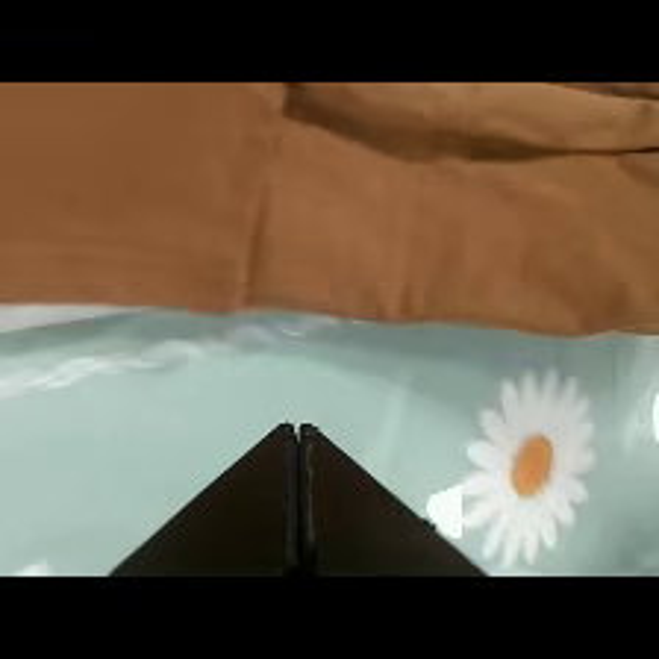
How far is point column 539, row 310 from me, looking through this camera? Report lengths in centimeters. -> About 40.6 centimeters.
Checking: how far is point column 463, row 422 from my camera right now? Report lengths in centimeters. -> About 39.0 centimeters.
Are the camera and point column 416, row 463 separated by more than 20 centimeters? -> Yes.
